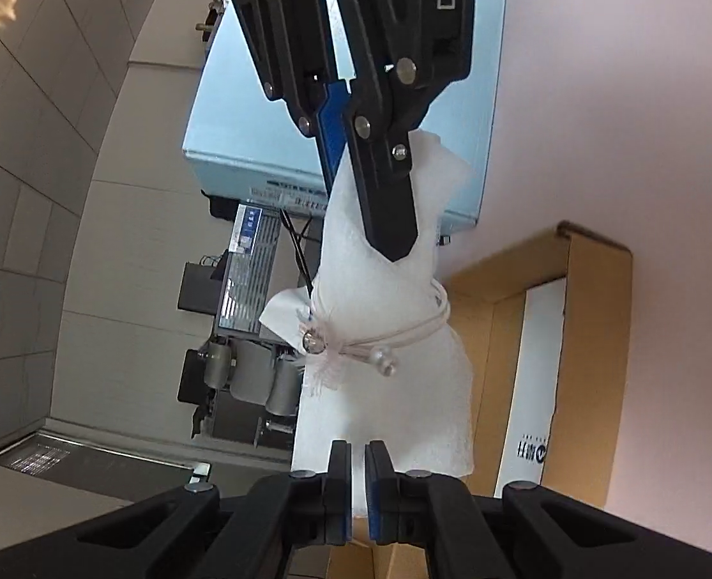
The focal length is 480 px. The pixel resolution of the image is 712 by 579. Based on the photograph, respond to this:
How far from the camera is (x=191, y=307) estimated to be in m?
3.745

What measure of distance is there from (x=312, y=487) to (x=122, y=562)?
0.186 ft

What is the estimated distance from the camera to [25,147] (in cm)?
254.7

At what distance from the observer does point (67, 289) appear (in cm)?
375.3

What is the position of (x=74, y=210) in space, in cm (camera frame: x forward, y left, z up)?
(364.7, 244.7, 74.8)

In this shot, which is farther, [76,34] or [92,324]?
[92,324]

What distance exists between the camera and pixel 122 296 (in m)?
3.875

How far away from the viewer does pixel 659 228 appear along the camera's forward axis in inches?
8.22

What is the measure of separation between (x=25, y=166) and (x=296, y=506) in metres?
3.468

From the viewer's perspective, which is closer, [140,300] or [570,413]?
[570,413]

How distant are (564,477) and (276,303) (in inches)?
21.36

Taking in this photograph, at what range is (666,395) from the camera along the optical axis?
0.181m

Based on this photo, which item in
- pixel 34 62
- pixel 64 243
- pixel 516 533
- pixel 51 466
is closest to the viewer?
pixel 516 533

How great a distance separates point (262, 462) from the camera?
3.839 metres

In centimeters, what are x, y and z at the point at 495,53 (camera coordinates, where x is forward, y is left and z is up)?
(44.9, -14.6, 25.3)

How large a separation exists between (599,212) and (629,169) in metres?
0.034

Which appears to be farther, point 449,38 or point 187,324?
point 187,324

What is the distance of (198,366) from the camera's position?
379.4cm

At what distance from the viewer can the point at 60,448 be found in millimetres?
3166

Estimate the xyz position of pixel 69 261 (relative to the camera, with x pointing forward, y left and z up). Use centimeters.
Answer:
(375.2, 256.0, 31.4)

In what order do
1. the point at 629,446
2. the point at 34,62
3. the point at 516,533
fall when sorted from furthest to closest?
1. the point at 34,62
2. the point at 629,446
3. the point at 516,533

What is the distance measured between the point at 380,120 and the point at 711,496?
18.4 cm

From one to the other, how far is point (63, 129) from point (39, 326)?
1593mm
